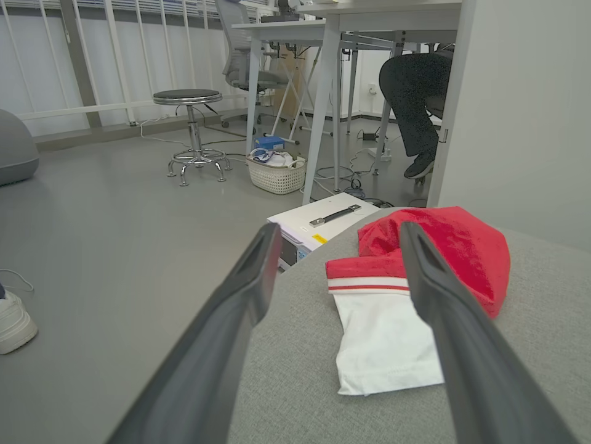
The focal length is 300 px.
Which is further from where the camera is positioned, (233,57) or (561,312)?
(233,57)

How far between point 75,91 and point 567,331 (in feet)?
9.330

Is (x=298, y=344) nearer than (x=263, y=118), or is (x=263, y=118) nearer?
(x=298, y=344)

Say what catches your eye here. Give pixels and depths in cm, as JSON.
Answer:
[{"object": "garment", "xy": [468, 251], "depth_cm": 30.9}, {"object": "stool", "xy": [187, 95], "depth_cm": 149.2}]

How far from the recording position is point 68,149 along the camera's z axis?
2.519 meters

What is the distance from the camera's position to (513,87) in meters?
0.561

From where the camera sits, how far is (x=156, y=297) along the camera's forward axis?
0.942 metres

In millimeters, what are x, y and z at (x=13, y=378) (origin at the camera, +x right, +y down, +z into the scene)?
(-636, 355, 718)

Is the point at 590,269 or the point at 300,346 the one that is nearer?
the point at 300,346

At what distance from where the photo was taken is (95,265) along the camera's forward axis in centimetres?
109.7

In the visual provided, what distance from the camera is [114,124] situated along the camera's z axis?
99.72 inches

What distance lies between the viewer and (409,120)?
136.0 cm

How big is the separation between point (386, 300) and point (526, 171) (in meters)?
0.550

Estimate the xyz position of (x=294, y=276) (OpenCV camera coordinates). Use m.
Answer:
(-0.001, 0.072, 0.402)

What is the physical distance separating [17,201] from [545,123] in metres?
2.196

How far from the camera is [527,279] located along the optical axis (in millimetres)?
337

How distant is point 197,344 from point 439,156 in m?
0.792

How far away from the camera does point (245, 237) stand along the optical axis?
120.5cm
